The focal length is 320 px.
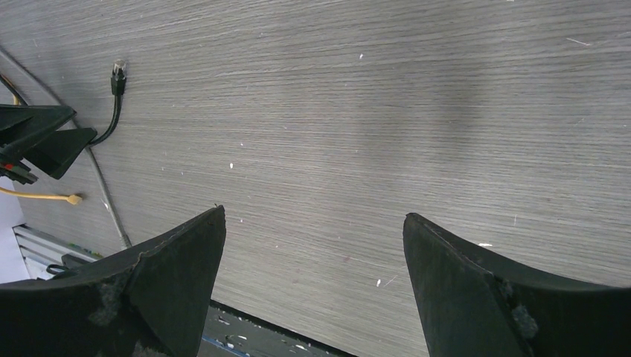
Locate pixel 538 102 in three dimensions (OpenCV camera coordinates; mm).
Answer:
(138, -48, 199)

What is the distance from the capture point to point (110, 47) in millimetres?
374

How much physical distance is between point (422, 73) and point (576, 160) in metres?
0.11

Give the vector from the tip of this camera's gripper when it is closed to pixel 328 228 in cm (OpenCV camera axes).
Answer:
(1.3, 2.9, 15.2)

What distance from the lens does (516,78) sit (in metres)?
0.20

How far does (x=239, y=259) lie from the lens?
37.5cm

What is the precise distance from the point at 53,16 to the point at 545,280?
22.13 inches

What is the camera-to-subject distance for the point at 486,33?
201 millimetres

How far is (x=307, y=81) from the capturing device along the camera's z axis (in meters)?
0.27

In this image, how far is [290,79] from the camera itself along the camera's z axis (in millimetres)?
275

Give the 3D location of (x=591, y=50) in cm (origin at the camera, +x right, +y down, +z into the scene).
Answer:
(15.5, -7.3, 18.0)

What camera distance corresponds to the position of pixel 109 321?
6.8 cm

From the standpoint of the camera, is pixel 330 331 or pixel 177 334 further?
pixel 330 331

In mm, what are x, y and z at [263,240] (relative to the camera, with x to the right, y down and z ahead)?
(-58, 66, 346)

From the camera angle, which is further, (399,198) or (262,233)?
(262,233)

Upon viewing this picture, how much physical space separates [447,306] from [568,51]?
17.9cm

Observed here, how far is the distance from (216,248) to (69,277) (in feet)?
0.21

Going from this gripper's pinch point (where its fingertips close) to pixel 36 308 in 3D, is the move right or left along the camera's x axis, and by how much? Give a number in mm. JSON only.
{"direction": "left", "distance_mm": 42}

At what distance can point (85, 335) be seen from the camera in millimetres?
62

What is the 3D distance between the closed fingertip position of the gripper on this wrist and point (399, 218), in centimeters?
13.6

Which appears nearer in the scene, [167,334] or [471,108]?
[167,334]

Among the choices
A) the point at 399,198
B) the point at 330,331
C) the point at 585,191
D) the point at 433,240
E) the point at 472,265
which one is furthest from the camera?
the point at 330,331

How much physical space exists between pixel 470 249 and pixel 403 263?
0.19 m

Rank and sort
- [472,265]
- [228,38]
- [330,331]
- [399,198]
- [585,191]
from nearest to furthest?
[472,265]
[585,191]
[399,198]
[228,38]
[330,331]

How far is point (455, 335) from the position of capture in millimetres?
90

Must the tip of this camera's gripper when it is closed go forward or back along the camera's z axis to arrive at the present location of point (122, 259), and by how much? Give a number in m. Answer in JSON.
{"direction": "back", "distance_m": 0.062}

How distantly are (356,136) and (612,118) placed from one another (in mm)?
159
